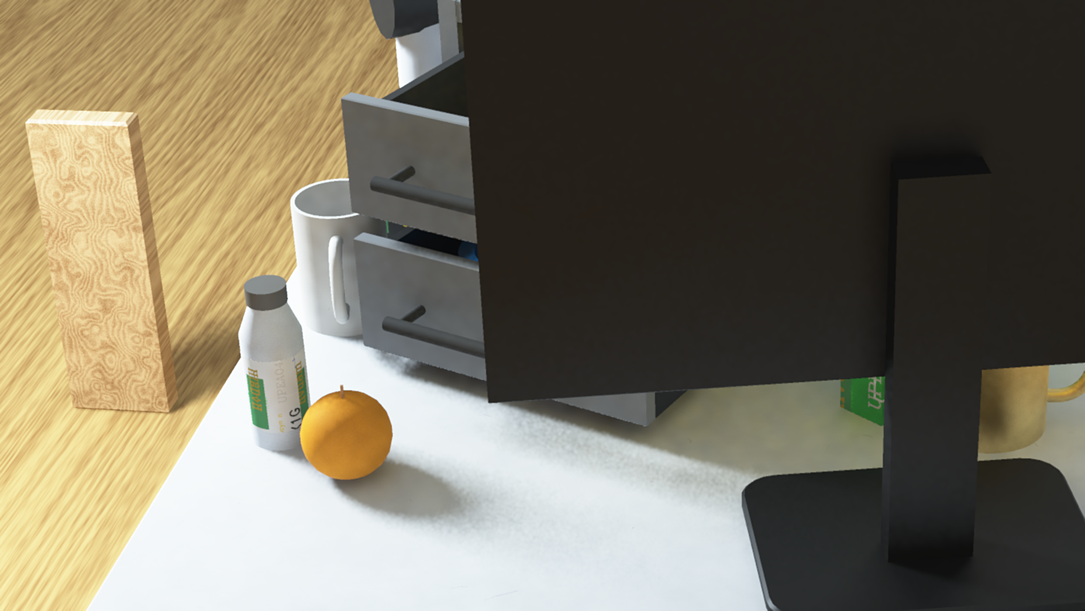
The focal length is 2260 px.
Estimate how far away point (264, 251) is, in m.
3.638
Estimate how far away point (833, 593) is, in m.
1.421
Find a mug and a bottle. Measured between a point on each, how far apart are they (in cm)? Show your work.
Mug: at (329, 256), depth ≈ 171.5 cm
Bottle: at (273, 364), depth ≈ 159.3 cm
Difference across the image ≈ 8.4 cm
Depth difference = 171.5 - 159.3 = 12.2 cm
Straight-line distance = √(difference across the image² + depth difference²) = √(8.4² + 12.2²) = 14.8 cm
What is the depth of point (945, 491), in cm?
142.5
